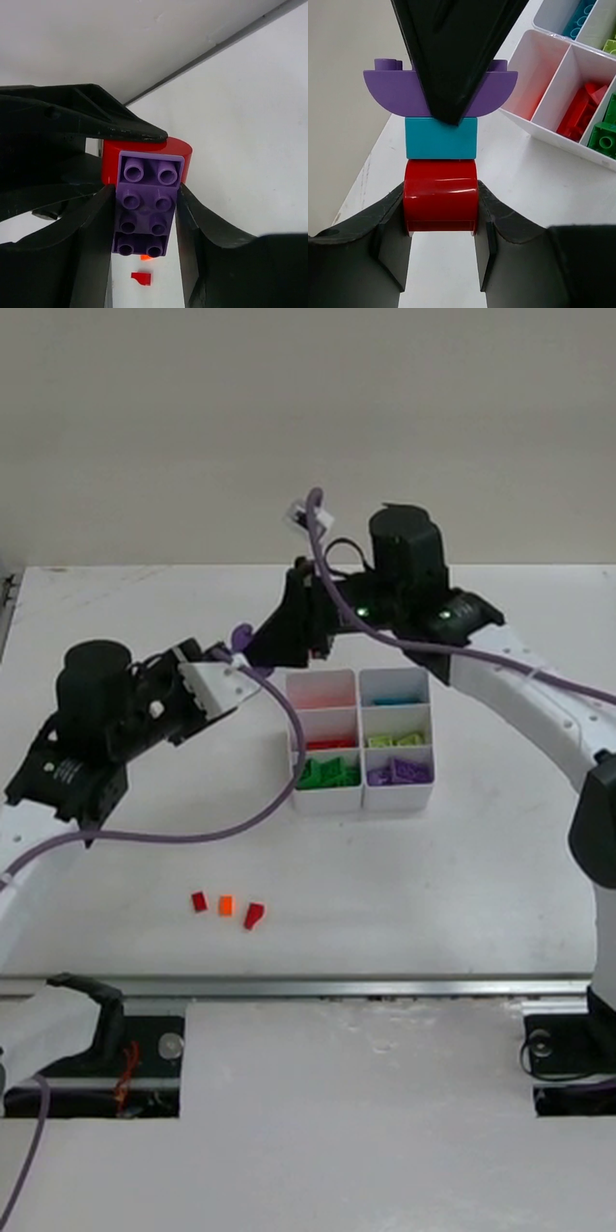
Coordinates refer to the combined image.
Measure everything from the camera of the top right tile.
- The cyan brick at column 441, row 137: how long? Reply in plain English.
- I'd put the cyan brick at column 441, row 137 at 3.2 centimetres.
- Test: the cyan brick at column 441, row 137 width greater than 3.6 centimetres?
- no
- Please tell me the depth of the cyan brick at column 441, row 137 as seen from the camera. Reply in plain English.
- About 11.4 centimetres from the camera.
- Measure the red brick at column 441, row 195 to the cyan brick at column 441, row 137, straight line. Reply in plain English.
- Somewhere around 2.6 centimetres.
